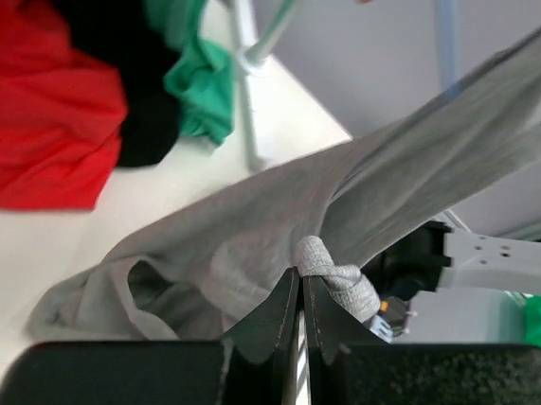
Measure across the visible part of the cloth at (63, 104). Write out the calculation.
Actual size ≈ 16.9 cm
Endpoints: (63, 20), (63, 208)
Size in pixels = 208 − 20 = 188 px
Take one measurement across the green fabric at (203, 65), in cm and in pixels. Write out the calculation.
Actual size ≈ 7.1 cm
Endpoints: (165, 76), (230, 58)
Size in pixels = √((230 − 165)² + (76 − 58)²) = 67 px
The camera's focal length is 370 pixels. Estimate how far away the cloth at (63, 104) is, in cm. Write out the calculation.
Depth = focal length × actual size / size in pixels = 370 × 16.9 / 188 = 33.3 cm
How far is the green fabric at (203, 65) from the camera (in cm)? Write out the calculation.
Depth = focal length × actual size / size in pixels = 370 × 7.1 / 67 = 39.2 cm
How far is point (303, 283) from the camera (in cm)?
12.8
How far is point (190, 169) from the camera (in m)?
0.453
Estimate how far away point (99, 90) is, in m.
0.338
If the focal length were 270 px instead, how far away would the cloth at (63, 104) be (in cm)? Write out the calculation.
Depth = focal length × actual size / size in pixels = 270 × 16.9 / 188 = 24.3 cm
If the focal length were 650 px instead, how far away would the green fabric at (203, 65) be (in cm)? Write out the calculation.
Depth = focal length × actual size / size in pixels = 650 × 7.1 / 67 = 68.9 cm
